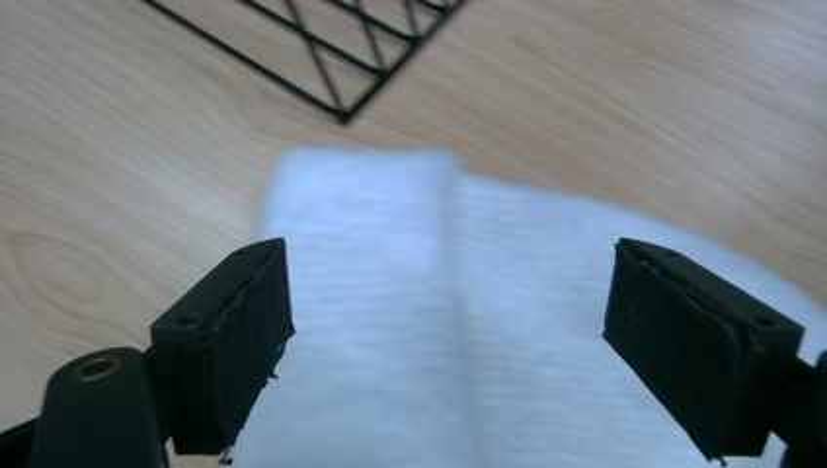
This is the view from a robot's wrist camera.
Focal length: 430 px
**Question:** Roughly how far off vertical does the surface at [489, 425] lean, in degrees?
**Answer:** 84

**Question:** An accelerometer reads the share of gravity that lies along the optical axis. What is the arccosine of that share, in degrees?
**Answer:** 25

